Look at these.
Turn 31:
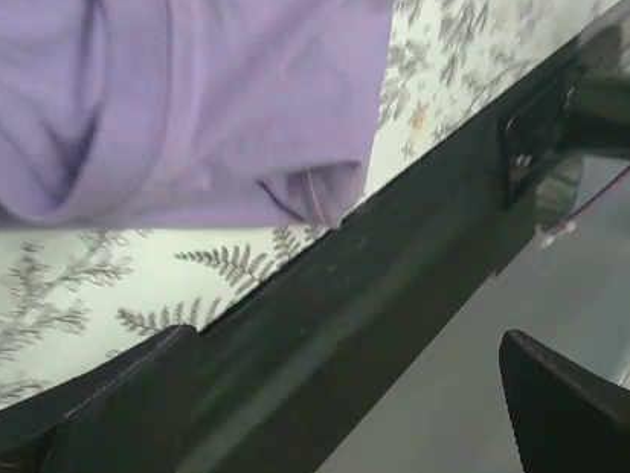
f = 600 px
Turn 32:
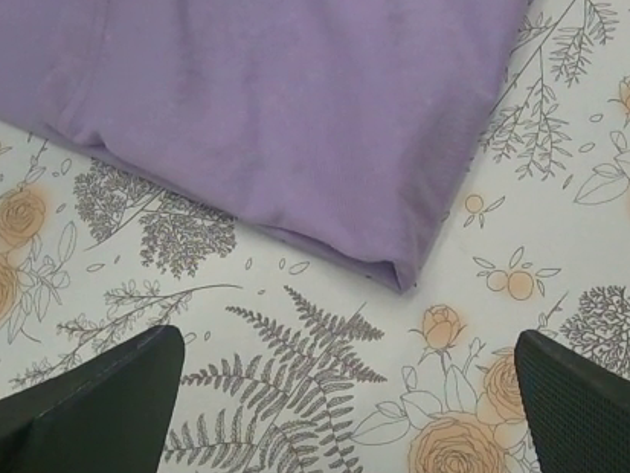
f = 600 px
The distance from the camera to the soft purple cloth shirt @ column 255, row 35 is 29.0 cm.
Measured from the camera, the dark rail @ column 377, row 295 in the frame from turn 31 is 32.3 cm away.
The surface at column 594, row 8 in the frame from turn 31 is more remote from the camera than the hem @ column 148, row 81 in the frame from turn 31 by 25.7 cm.
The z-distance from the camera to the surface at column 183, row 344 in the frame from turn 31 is 14.2 cm.
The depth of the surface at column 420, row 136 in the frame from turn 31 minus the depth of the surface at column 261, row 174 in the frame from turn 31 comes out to 8.7 cm.
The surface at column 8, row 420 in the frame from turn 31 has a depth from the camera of 8.8 cm.
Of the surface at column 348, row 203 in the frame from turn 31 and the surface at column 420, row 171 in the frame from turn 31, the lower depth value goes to the surface at column 348, row 203 in the frame from turn 31.
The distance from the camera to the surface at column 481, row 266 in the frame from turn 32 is 25.7 cm.
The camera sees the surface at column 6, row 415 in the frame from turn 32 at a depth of 9.0 cm.
